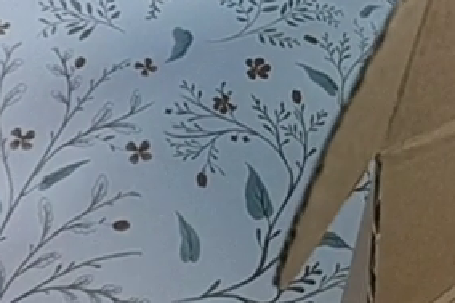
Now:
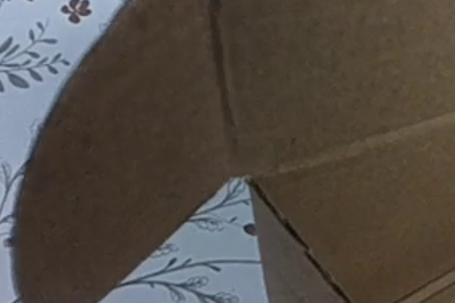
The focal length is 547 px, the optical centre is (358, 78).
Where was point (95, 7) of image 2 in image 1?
out of view
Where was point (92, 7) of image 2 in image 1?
out of view
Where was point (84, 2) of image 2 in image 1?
out of view
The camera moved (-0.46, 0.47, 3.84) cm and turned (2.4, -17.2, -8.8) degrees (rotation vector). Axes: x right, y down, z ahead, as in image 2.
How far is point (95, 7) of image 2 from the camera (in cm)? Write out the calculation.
Same point in image 1: out of view, so can't triangulate
Estimated depth ≈ 26.4 cm
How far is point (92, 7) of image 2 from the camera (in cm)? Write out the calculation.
Same point in image 1: out of view, so can't triangulate
Estimated depth ≈ 26.3 cm
